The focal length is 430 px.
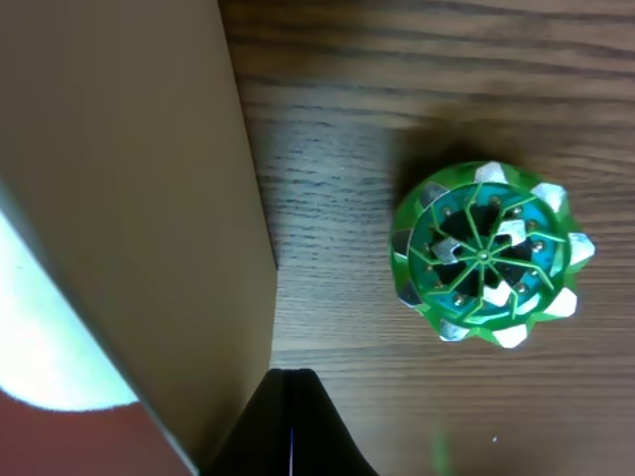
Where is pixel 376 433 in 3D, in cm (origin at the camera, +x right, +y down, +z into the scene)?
(3.5, 11.8, 26.2)

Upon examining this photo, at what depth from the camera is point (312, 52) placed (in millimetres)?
113

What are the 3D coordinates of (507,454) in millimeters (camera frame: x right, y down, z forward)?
(120, 137, 280)

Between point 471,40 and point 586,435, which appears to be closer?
point 471,40

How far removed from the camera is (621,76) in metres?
0.119

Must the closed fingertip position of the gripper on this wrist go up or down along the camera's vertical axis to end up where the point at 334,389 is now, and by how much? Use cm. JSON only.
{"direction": "down", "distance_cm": 4.6}

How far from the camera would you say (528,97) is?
0.402ft

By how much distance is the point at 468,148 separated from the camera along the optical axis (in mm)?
133

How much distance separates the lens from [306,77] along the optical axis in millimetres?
118

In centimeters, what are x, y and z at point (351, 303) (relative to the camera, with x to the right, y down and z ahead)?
(1.4, 2.7, 18.2)

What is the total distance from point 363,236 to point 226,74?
0.073m

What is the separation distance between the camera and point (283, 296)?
0.179 m

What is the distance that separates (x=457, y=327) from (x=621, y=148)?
0.240 feet

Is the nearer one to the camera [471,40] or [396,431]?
[471,40]

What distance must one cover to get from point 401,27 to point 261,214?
0.228 ft

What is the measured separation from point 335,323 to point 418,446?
0.449ft

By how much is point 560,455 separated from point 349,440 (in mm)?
282

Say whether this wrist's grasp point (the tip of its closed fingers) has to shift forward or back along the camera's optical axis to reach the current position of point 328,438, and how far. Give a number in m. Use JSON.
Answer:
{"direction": "back", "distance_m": 0.032}

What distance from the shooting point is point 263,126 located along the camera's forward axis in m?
0.127

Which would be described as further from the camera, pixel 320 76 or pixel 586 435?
pixel 586 435

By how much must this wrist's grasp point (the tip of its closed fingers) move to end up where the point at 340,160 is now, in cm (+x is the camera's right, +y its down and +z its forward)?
(1.5, -5.9, 4.1)

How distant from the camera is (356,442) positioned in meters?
0.271

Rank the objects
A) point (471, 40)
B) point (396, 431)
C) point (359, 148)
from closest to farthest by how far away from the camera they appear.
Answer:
point (471, 40), point (359, 148), point (396, 431)

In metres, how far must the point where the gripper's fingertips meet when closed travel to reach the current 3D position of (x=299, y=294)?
0.084

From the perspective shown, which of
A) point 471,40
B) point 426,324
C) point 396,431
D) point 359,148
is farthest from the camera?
point 396,431

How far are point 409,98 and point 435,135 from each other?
1.5 cm

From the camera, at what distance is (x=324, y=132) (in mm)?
129
